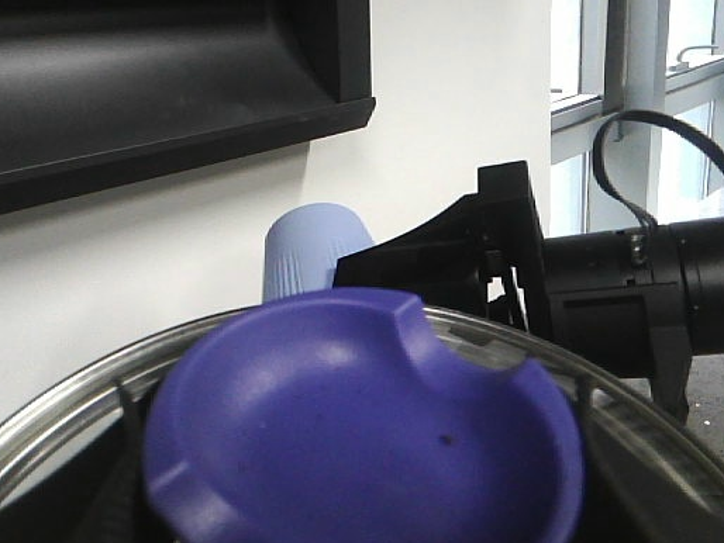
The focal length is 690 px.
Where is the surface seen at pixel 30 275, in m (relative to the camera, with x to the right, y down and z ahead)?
(-0.209, 0.002, 0.441)

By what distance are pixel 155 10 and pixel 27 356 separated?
0.238m

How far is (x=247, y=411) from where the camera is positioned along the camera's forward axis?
0.371 ft

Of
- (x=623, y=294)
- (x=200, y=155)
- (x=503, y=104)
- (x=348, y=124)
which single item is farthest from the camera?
(x=503, y=104)

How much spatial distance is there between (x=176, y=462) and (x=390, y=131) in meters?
0.576

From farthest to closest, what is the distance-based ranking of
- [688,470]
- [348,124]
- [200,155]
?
[348,124] > [200,155] > [688,470]

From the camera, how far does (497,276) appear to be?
0.304 meters

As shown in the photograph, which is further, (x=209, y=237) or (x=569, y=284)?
(x=209, y=237)

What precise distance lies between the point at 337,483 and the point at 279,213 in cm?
48.0

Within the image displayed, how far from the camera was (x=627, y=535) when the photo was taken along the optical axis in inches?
3.59

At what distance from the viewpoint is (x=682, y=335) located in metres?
0.273

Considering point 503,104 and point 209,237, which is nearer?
point 209,237

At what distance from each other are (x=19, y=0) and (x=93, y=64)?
50 millimetres

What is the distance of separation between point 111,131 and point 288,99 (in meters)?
0.133

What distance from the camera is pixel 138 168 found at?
0.404 metres

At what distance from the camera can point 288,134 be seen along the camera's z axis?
47.9cm

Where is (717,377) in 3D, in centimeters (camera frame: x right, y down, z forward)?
(36.4, 10.8, 72.5)

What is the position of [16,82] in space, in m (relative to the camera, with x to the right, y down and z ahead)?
(-0.189, -0.104, 0.378)

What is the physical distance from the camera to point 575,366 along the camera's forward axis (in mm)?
189

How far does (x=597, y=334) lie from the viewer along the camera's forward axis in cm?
28.5

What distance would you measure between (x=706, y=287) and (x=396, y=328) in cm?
19.7

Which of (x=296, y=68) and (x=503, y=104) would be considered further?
(x=503, y=104)

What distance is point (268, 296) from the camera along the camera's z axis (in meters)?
0.332
